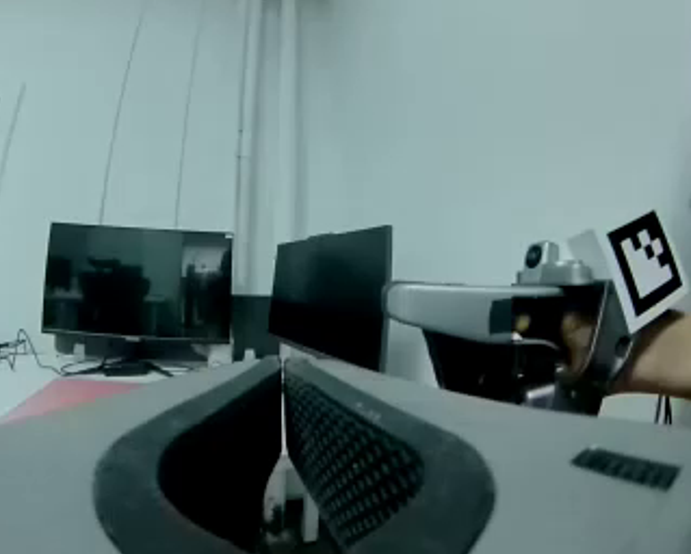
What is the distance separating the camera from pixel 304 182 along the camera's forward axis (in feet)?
4.419

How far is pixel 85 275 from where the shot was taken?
0.827m

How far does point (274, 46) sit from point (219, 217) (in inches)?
35.58

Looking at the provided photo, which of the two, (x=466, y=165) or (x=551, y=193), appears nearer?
(x=551, y=193)

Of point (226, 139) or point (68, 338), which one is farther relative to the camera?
point (226, 139)

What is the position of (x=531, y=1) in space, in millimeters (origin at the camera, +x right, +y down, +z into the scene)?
(474, -601, 567)

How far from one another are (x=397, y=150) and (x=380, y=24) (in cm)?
56.1

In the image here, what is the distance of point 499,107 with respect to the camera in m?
0.701

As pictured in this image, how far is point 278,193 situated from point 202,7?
1064 mm

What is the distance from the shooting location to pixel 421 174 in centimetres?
94.7

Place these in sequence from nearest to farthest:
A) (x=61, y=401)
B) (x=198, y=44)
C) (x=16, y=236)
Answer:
(x=61, y=401), (x=16, y=236), (x=198, y=44)

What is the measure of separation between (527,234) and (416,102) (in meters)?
0.542

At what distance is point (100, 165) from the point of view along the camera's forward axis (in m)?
1.002

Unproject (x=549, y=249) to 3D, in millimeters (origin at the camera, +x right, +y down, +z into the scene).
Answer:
(150, -15, 231)

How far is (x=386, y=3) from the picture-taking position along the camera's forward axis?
39.60 inches

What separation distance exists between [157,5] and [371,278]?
1.626 m

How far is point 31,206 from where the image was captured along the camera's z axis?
34.84 inches

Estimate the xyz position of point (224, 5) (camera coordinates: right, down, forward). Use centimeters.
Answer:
(-56.0, -135.2, 119.7)

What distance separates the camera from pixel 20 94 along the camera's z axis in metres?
0.802

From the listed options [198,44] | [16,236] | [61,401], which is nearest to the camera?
[61,401]

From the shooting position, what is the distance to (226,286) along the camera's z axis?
3.300 feet

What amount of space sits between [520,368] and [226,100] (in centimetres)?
144.9

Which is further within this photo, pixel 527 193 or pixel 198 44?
pixel 198 44
